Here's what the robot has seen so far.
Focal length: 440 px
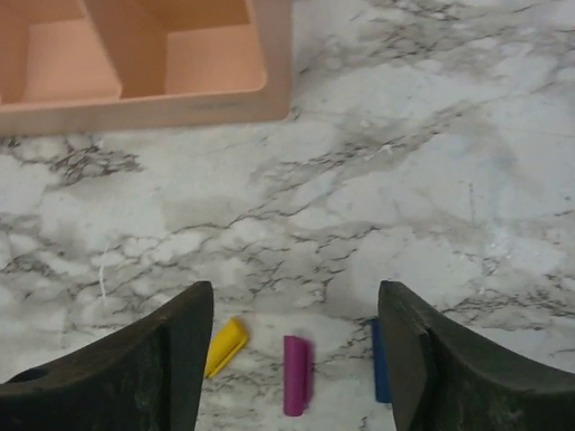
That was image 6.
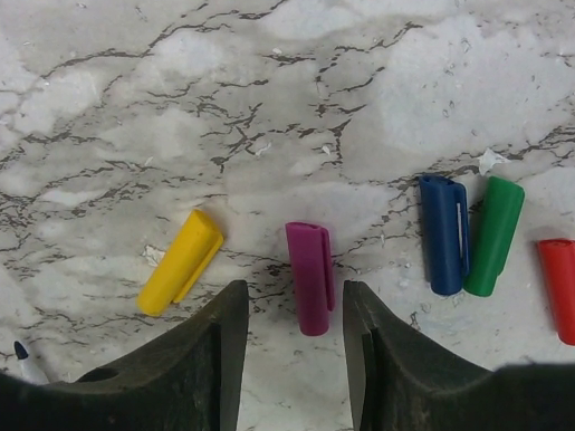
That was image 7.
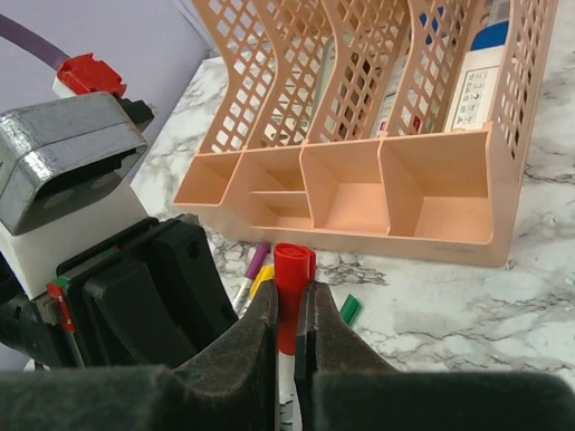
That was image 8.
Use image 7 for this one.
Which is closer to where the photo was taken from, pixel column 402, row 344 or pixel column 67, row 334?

pixel column 402, row 344

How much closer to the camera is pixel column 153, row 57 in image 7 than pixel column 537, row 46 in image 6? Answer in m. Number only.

0.079

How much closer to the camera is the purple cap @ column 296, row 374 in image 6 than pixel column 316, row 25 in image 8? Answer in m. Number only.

0.296

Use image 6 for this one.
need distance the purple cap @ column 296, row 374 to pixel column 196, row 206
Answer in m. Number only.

0.114

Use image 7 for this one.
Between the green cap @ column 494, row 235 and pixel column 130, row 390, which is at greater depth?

green cap @ column 494, row 235

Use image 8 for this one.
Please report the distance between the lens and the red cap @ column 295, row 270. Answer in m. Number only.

0.136

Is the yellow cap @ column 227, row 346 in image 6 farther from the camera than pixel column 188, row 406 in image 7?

Yes.

